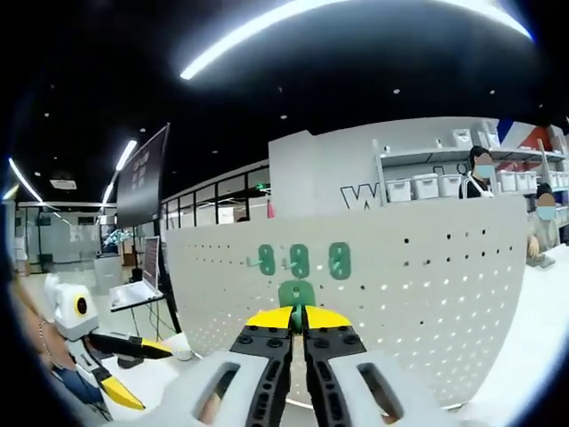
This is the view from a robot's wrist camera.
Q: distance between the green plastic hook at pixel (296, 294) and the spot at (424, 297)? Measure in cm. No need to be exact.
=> 16
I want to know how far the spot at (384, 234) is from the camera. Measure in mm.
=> 189
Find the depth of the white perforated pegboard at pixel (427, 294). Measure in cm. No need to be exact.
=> 16
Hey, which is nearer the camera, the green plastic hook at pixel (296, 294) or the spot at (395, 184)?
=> green plastic hook at pixel (296, 294)
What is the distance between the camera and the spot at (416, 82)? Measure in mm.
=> 1500
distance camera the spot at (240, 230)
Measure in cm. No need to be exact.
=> 28
